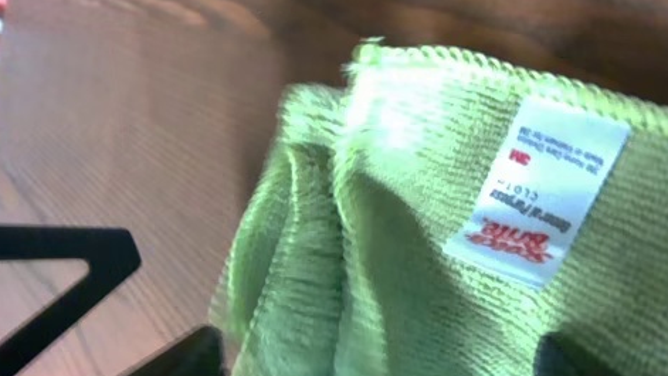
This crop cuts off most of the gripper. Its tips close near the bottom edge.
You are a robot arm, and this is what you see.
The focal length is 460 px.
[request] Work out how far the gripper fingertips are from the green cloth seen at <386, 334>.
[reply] 18 mm.
